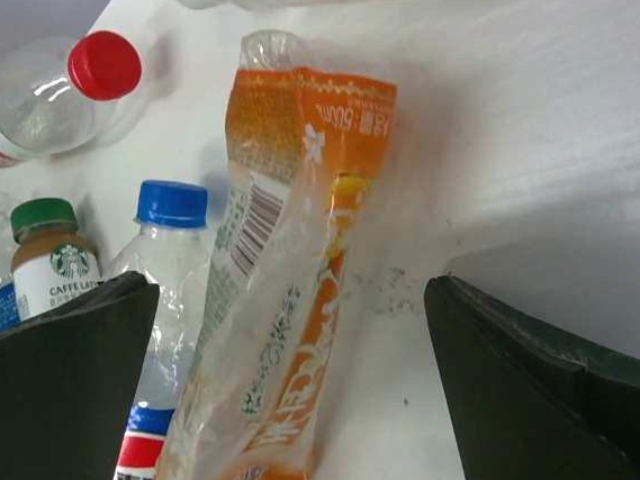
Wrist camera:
**Were the red cap at x=101, y=60 exchanged with an item placed at the very middle of the picture, in which direction, left or right, would the red cap at x=101, y=60 be carried?**
right

**Should a planner that only sees the right half of the picture be able to grasp the bottle at x=38, y=107?**
no

**With the camera held level facing south, which way from centre lies the red cap at x=101, y=60, east or west?**
east

